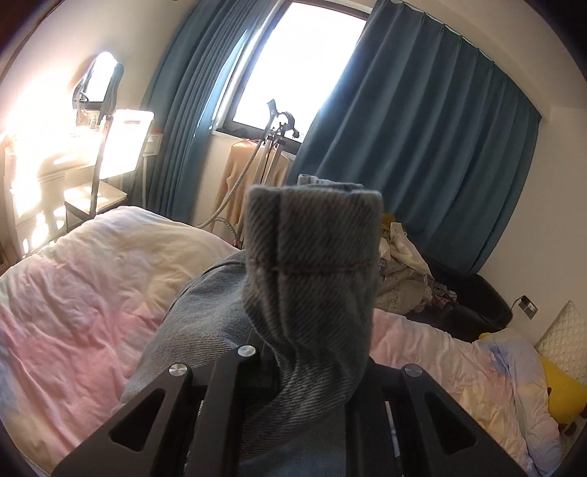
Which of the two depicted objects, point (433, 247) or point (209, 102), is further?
point (433, 247)

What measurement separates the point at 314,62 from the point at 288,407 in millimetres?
1811

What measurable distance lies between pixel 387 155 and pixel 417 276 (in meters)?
0.78

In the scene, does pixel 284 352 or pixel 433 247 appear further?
pixel 433 247

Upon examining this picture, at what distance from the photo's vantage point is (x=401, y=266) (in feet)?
3.37

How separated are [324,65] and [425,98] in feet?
2.42

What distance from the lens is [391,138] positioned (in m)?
1.22

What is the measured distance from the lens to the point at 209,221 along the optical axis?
4.860 feet

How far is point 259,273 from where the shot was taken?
0.07 metres

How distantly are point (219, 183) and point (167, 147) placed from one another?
0.51m

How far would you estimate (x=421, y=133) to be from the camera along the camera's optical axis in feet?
3.80

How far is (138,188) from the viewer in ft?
4.41

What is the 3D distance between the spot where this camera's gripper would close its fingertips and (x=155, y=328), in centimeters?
28.7

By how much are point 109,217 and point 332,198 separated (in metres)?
0.61

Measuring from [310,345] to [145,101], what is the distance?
202.2cm

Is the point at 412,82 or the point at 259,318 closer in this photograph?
the point at 259,318

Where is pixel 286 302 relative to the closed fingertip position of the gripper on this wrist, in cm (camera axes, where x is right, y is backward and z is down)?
(-0.2, 6.5, -1.9)

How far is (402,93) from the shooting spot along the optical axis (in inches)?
41.53

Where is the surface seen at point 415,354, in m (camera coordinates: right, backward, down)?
(0.317, -0.478, 0.269)

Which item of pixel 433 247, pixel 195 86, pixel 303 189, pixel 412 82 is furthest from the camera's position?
pixel 433 247

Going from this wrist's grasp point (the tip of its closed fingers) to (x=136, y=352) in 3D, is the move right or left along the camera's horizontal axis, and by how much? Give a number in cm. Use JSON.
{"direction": "left", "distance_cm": 22.5}

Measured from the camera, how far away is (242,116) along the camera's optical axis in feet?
4.72

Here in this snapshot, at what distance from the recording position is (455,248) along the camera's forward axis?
4.748ft

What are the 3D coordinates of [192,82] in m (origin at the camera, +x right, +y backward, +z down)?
(-0.710, -1.142, -1.195)

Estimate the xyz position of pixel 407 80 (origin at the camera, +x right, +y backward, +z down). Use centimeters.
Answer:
(74.1, -100.2, -111.0)

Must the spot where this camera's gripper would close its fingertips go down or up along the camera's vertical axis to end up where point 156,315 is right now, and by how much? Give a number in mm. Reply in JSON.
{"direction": "down", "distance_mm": 72}

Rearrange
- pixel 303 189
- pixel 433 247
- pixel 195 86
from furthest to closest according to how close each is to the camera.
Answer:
pixel 433 247, pixel 195 86, pixel 303 189
